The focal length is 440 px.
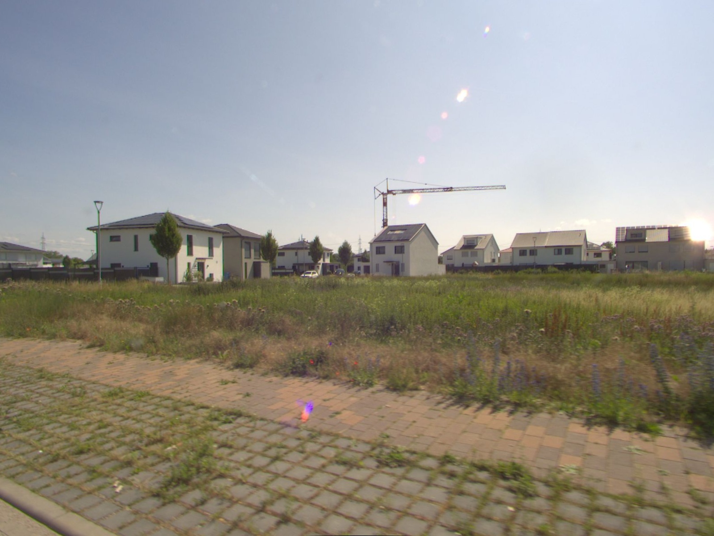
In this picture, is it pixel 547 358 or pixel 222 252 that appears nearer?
pixel 547 358

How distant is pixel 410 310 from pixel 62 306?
31.5ft

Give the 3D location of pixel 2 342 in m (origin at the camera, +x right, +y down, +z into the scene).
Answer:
(-7.46, 1.52, 9.22)

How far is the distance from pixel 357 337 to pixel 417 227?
71.0 metres

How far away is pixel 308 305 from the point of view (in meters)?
15.9

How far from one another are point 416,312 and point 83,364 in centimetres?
945

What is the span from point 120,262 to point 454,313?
46800 mm

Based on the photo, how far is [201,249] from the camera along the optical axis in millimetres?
51402

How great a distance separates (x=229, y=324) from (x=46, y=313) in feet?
16.4

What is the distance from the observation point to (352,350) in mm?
6353

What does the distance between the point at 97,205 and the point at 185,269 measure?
23263 millimetres

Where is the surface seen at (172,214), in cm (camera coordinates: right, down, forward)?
(-1407, -396, 3356)

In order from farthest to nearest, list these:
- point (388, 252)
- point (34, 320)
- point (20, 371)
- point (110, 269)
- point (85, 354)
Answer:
1. point (388, 252)
2. point (110, 269)
3. point (34, 320)
4. point (85, 354)
5. point (20, 371)

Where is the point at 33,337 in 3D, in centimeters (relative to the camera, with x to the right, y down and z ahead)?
(-723, 150, 977)

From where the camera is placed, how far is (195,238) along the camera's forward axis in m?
50.3

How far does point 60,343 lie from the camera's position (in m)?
9.03

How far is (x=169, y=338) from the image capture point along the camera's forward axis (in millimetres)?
7861

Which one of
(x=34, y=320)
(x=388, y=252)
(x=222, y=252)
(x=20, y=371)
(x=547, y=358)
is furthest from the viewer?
(x=388, y=252)

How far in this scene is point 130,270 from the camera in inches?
1763

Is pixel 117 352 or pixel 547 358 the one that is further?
pixel 117 352

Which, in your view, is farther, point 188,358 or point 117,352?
point 117,352

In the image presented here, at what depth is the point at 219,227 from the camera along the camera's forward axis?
216 ft

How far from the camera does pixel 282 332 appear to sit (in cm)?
885
